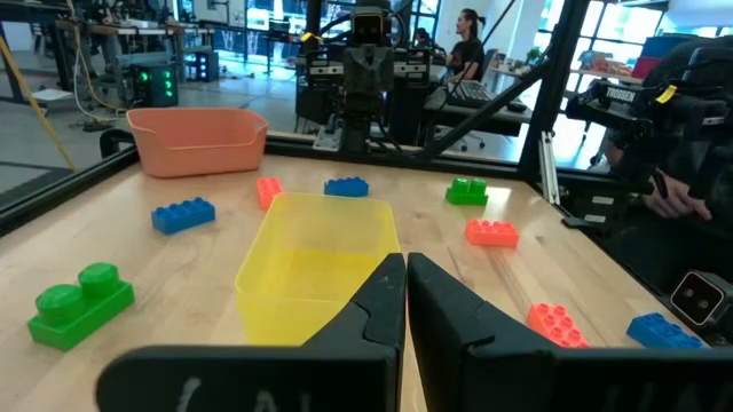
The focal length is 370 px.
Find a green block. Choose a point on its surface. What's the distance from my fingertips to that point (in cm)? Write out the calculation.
Where the fingertips would meet: at (403, 273), depth ≈ 11.0 cm
Green block: at (75, 308), depth ≈ 27.1 cm
Forward = object depth - fingertip depth = 27.1 - 11.0 = 16.1 cm
Right of the fingertips ≈ -22.8 cm
Down from the fingertips ≈ 5.5 cm
Straight-line distance = sqrt(forward^2 + right^2 + down^2) = sqrt(16.1^2 + (-22.8)^2 + 5.5^2) = 28.4 cm
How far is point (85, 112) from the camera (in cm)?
378.4
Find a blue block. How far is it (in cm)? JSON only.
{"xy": [184, 215], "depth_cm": 43.3}
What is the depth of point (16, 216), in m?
0.400
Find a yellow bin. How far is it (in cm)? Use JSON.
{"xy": [326, 236], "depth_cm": 42.8}
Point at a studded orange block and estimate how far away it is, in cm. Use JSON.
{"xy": [551, 322], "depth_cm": 32.9}
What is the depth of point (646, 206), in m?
0.810
